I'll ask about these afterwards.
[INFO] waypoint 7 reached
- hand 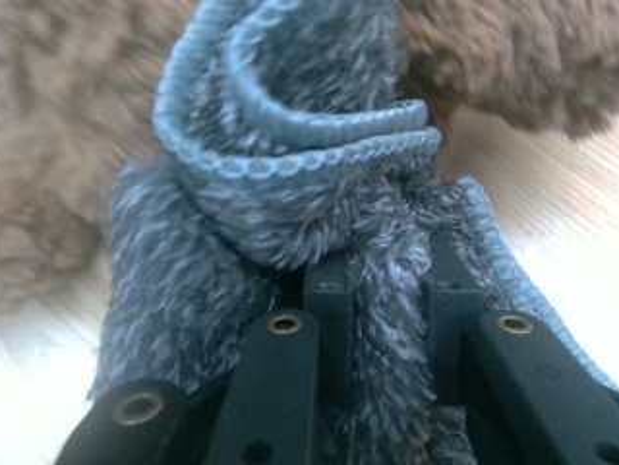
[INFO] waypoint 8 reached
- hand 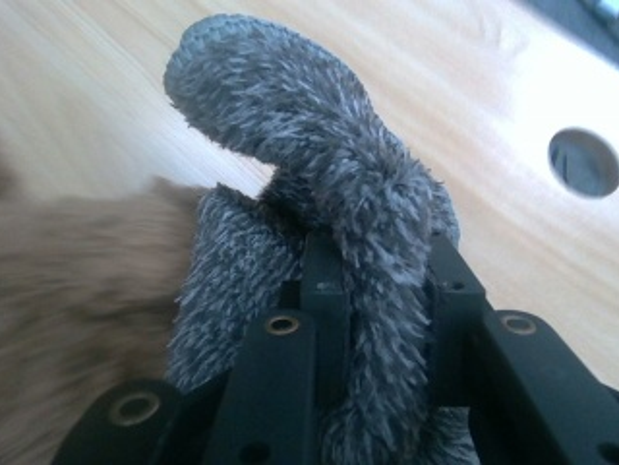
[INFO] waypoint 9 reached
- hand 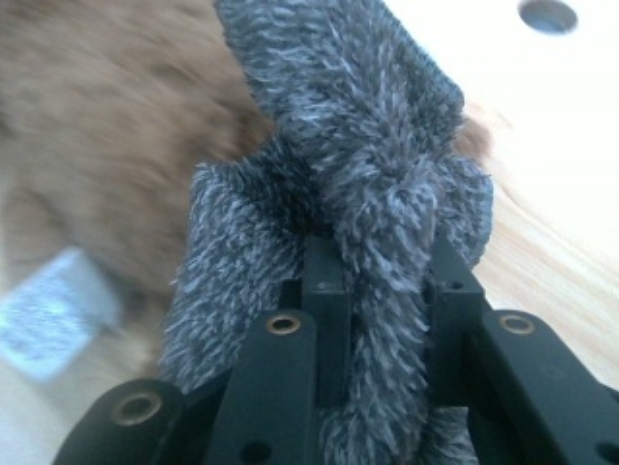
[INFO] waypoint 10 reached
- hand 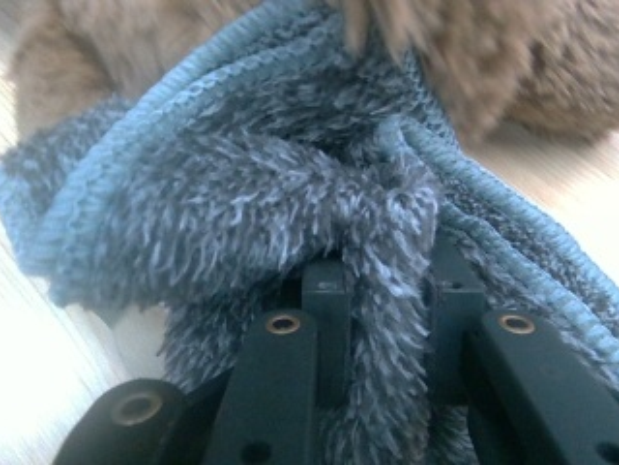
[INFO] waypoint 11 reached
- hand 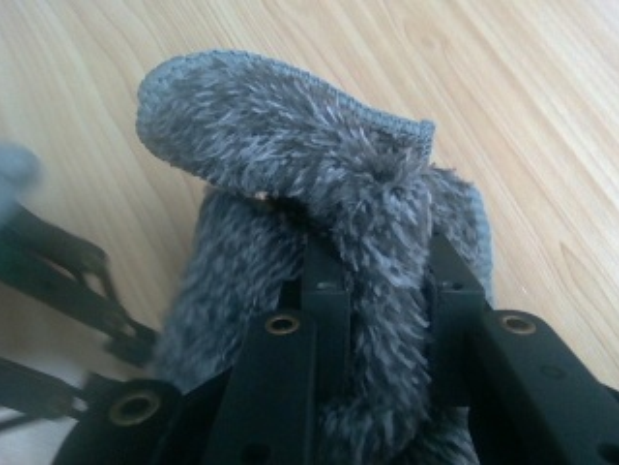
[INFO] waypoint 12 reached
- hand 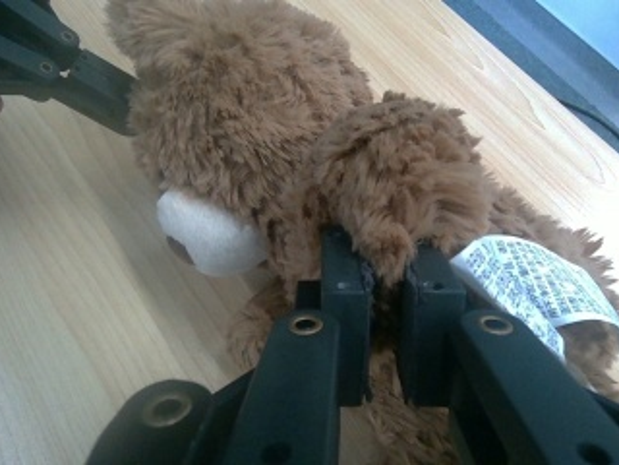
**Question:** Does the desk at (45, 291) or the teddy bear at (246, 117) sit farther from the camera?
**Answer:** the desk

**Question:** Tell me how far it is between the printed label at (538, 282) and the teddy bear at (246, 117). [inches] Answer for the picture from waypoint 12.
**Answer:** 4.9 in

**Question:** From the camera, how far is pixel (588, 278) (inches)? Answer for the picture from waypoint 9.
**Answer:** 9.2 in

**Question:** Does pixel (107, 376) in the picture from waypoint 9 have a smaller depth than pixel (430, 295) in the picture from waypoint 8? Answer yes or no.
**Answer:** no

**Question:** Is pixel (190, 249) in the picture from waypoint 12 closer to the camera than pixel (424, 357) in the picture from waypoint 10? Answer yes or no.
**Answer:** no

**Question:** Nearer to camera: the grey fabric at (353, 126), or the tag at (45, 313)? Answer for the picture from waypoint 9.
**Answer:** the grey fabric

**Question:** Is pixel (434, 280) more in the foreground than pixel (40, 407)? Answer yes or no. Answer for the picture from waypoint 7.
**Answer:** yes

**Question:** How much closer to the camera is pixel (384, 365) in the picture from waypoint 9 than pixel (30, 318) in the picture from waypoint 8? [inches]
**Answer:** 4.3 in

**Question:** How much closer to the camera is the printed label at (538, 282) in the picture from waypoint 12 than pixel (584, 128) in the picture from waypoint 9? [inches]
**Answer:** 7.6 in

